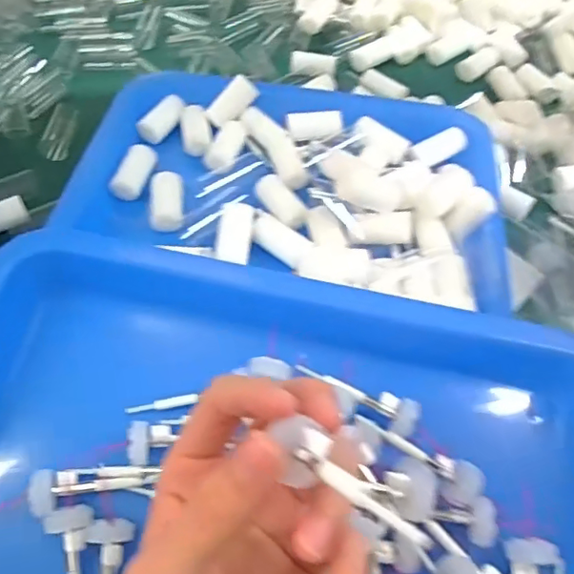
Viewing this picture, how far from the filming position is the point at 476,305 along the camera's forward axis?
33.3 cm

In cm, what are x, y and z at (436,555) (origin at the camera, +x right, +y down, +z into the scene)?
(6.8, 12.2, 25.5)

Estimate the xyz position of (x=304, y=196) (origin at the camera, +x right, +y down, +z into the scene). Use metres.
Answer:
(0.012, -0.063, 0.396)

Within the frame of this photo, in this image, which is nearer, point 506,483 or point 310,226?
point 506,483

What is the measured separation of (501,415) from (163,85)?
347 millimetres

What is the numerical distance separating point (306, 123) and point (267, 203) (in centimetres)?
8.4

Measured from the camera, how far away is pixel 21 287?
291 millimetres

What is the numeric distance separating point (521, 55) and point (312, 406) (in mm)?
502

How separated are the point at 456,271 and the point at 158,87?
0.890 feet

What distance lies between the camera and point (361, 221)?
0.368 m

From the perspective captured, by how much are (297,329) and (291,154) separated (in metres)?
0.173

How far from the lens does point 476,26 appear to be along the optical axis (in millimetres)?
559

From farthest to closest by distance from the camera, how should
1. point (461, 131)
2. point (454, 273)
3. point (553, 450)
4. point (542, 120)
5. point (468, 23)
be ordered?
point (468, 23)
point (542, 120)
point (461, 131)
point (454, 273)
point (553, 450)

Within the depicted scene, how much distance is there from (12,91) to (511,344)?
0.442 metres

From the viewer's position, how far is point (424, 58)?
1.823 ft

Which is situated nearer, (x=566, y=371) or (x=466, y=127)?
(x=566, y=371)

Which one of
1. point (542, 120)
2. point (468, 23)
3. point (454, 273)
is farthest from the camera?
point (468, 23)

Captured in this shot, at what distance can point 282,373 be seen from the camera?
280mm

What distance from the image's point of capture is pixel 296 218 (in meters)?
0.379

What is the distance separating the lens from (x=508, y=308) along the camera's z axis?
1.056 ft

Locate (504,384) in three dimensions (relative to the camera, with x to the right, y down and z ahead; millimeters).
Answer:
(110, 49, 283)

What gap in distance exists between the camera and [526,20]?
56.0 centimetres

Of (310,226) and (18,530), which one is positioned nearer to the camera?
(18,530)
